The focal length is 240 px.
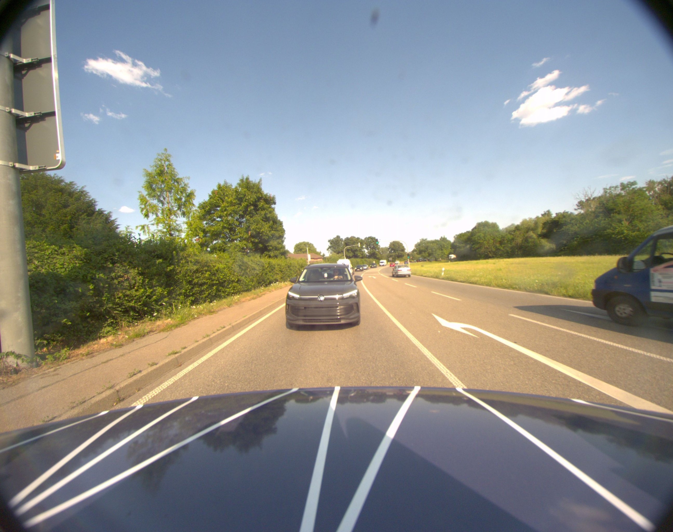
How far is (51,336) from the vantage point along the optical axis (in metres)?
4.58

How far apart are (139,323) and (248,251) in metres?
19.0

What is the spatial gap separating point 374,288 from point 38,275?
14.2 m

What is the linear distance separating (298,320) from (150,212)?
13625 mm

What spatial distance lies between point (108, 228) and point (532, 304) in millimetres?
21340

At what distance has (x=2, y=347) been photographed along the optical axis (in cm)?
399

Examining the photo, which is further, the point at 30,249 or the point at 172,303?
the point at 30,249

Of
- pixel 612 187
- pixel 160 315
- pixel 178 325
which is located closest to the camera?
pixel 160 315

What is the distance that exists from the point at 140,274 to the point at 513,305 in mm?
11805

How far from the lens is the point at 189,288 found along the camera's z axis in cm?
818

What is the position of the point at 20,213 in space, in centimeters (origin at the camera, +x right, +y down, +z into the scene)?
(-1425, -249, 1061)

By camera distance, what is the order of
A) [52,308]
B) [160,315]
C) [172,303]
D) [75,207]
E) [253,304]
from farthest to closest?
[75,207] > [253,304] > [172,303] > [160,315] > [52,308]

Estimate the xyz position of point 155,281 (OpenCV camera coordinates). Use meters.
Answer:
(-5.32, 0.37, 6.91)

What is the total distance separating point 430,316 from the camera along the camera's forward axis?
735 centimetres

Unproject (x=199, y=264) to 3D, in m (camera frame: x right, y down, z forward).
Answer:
(-5.05, -0.15, 8.60)

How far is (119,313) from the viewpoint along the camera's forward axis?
5.62m

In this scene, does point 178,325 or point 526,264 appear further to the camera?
point 526,264

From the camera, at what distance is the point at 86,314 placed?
5035 mm

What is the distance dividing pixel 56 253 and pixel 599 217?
7261 centimetres

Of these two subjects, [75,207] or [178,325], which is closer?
[178,325]

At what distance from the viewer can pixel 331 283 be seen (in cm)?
753

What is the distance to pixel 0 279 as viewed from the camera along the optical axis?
3380 millimetres

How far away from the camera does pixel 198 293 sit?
8570 millimetres
